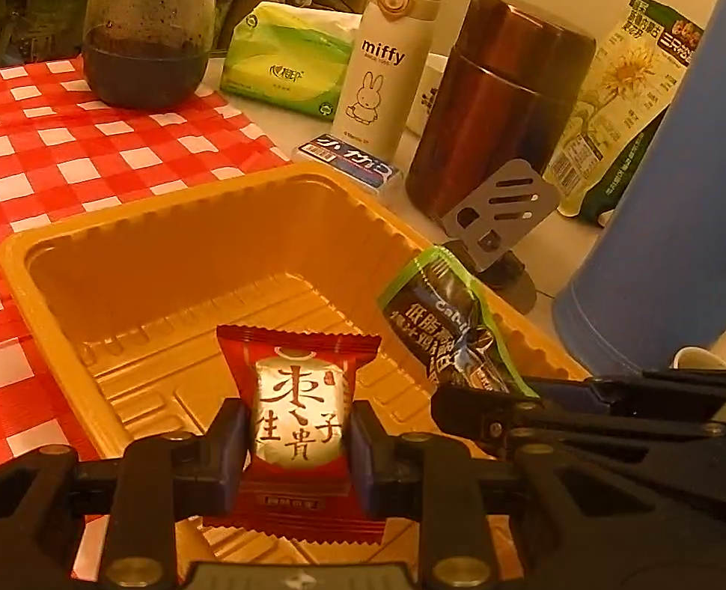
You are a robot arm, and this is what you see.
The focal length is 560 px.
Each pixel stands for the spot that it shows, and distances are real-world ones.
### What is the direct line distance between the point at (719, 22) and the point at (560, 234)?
29.2 centimetres

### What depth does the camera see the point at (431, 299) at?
Close to 22.1 centimetres.

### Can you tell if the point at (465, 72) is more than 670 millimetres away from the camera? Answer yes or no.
No.

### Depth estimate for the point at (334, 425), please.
14.1 centimetres or so.

